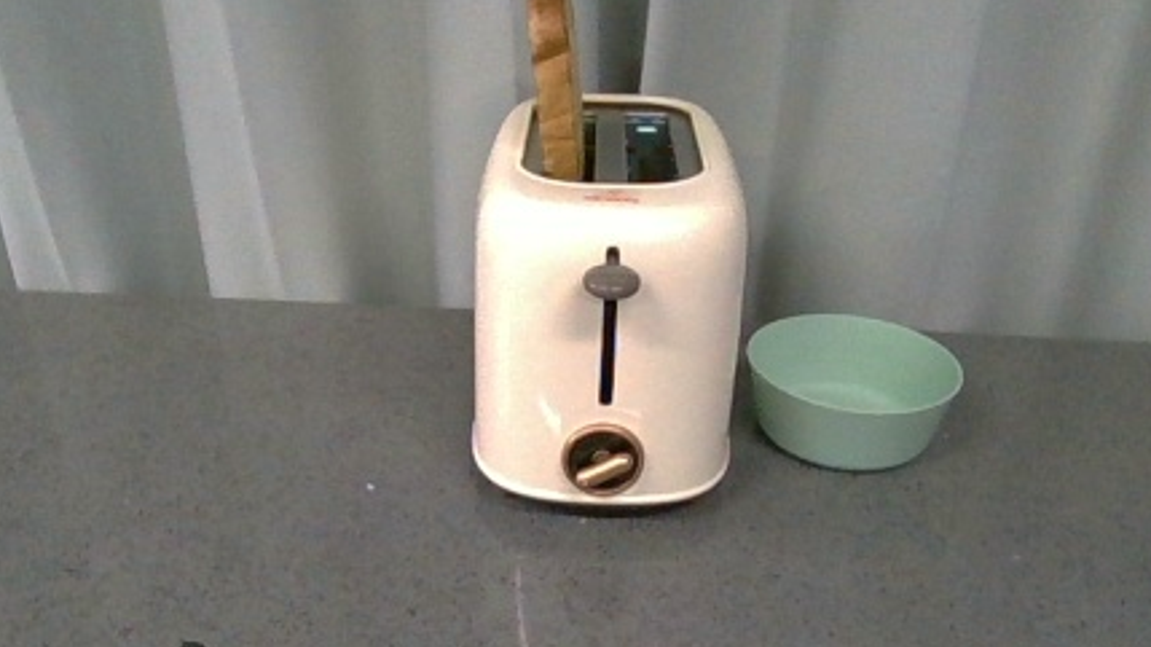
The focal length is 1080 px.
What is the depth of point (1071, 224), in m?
0.72
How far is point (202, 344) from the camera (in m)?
0.73
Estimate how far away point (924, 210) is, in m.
0.70
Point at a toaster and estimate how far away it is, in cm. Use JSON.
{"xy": [610, 272], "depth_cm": 45.7}
